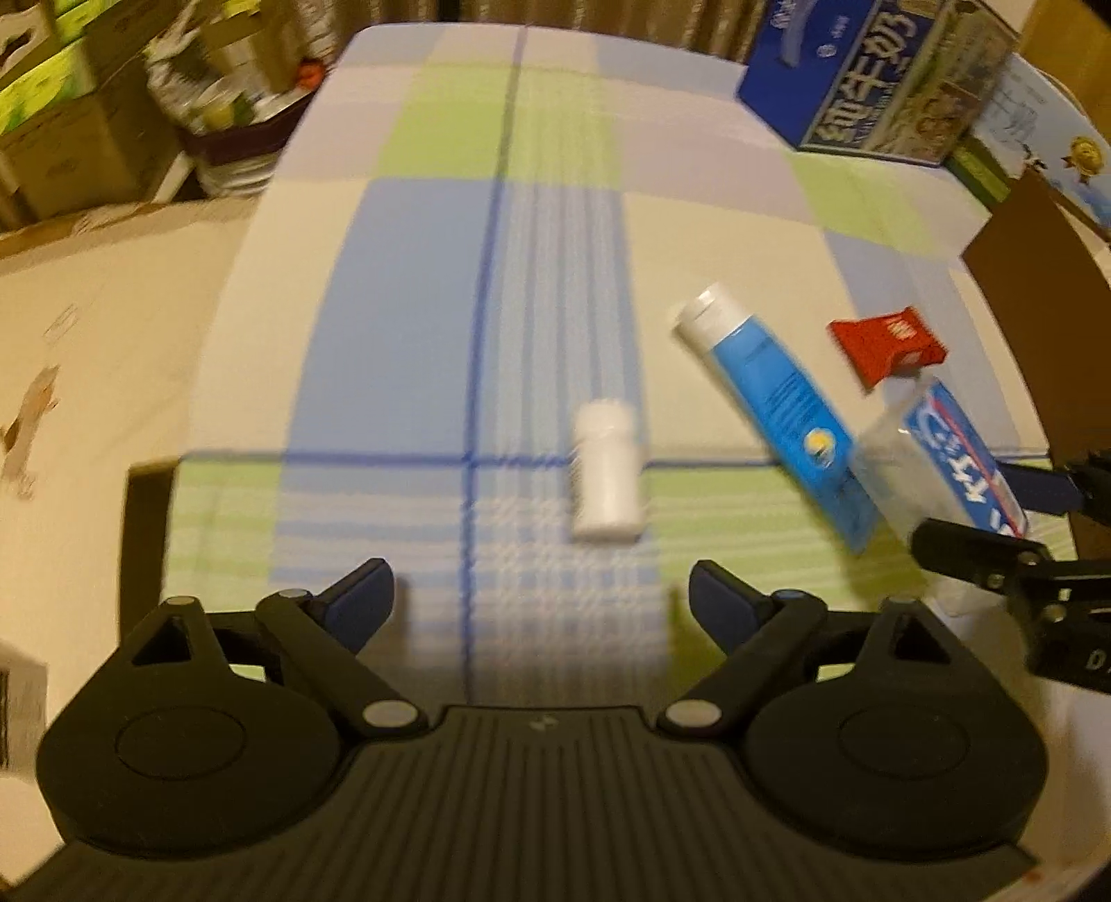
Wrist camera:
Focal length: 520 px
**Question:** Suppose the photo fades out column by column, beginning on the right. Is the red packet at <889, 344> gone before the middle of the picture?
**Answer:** yes

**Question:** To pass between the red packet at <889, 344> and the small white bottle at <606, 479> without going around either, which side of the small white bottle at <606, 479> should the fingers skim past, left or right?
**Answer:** right

